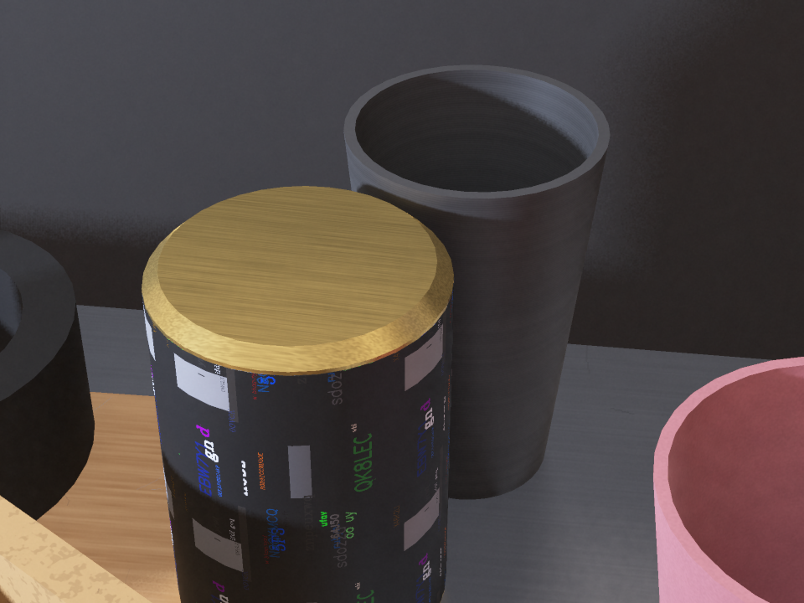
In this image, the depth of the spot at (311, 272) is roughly 35.7 centimetres.
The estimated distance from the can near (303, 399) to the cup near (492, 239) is 7.6 centimetres.
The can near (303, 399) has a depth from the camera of 33.8 centimetres.
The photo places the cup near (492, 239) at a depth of 38.7 centimetres.
